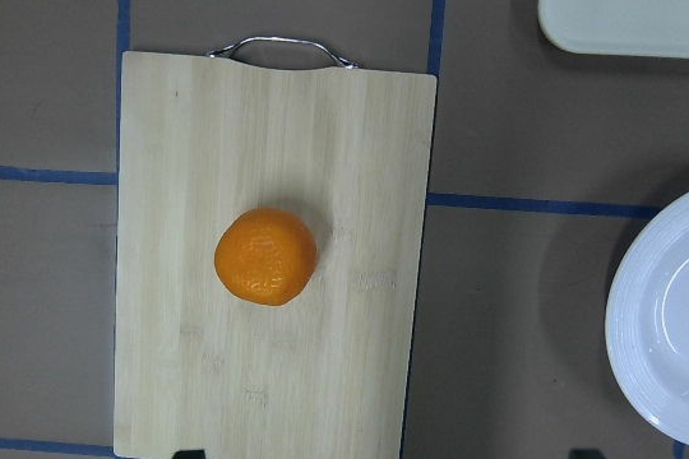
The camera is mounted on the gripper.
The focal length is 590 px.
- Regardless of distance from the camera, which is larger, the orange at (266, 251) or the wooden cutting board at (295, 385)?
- the wooden cutting board
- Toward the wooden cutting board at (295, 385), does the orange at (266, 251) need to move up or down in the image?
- down
